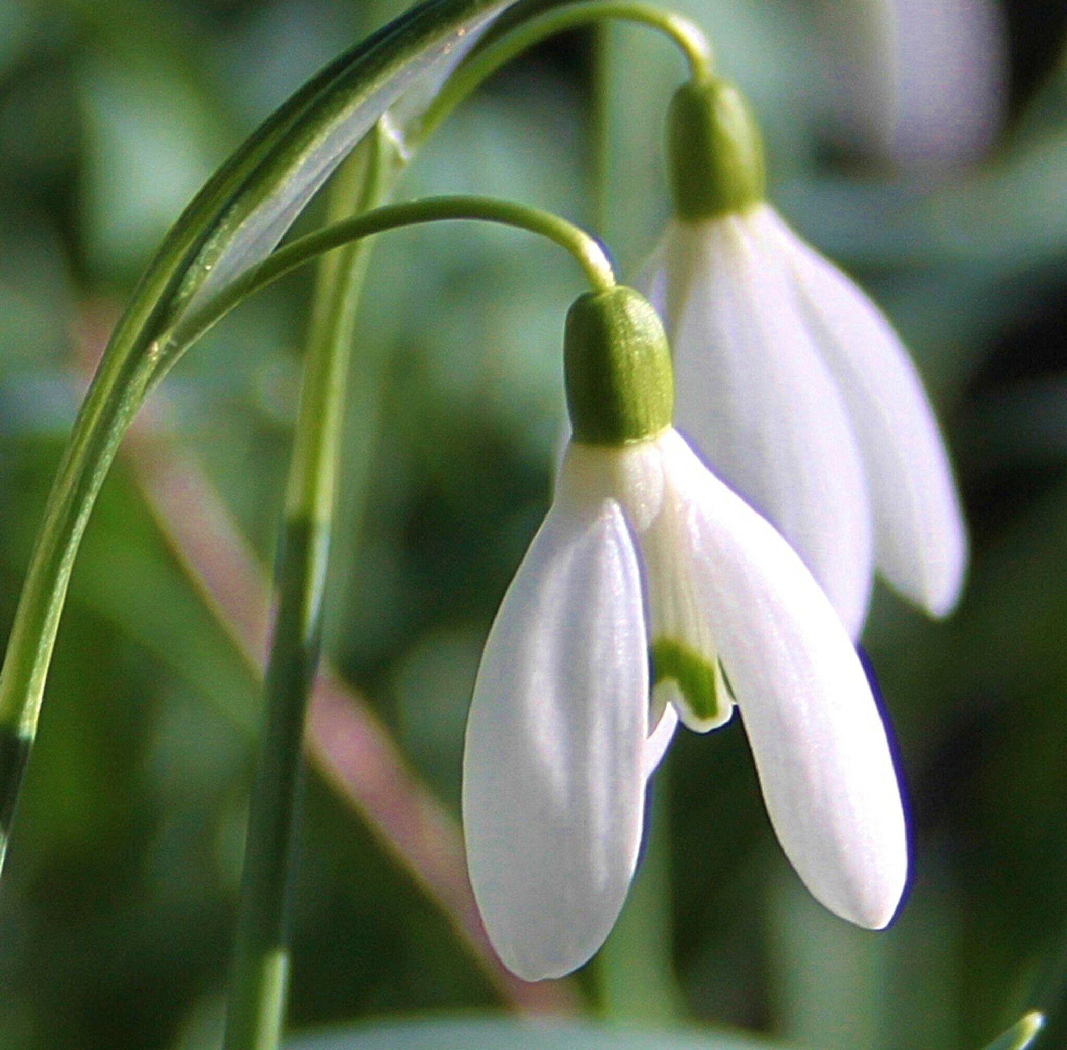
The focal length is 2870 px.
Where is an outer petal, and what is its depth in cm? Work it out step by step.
Location: (561, 742)
Edges: (536, 977), (583, 499)
Apparent size = √((583 − 536)² + (977 − 499)²) = 480 px
True size ≈ 2.0 cm
Distance = focal length × true size ÷ apparent size = 2870 × 2.0 ÷ 480 = 12.0 cm
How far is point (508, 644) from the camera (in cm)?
11.9
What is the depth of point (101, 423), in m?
0.112
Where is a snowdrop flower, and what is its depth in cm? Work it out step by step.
Location: (629, 704)
Edges: (607, 934), (623, 288)
Apparent size = √((623 − 607)² + (934 − 288)²) = 646 px
True size ≈ 2.7 cm
Distance = focal length × true size ÷ apparent size = 2870 × 2.7 ÷ 646 = 12.0 cm
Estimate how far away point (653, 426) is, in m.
0.123
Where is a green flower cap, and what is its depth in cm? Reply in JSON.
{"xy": [617, 368], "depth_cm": 12.2}
